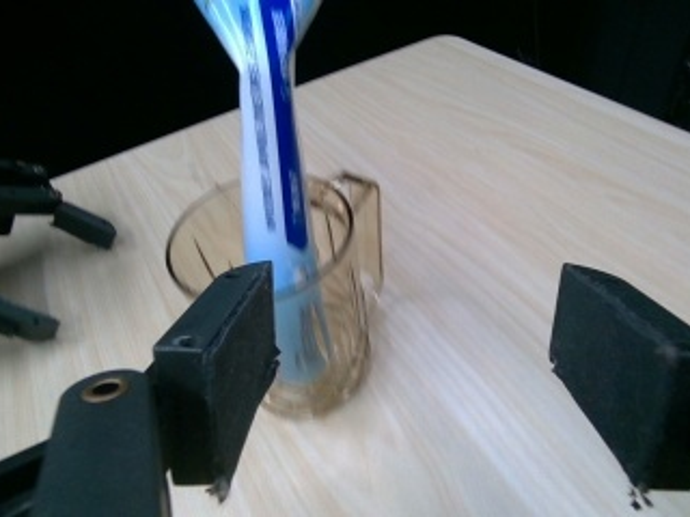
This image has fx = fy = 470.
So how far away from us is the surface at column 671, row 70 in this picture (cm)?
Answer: approximately 103.6 centimetres
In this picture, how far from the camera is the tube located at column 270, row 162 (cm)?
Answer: approximately 17.1 centimetres
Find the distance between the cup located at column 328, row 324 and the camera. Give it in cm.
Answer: approximately 19.2 centimetres
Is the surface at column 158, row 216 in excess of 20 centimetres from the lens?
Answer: yep
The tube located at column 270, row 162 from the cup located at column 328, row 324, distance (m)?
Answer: approximately 0.068 metres
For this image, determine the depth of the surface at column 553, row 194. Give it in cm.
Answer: approximately 32.8 centimetres
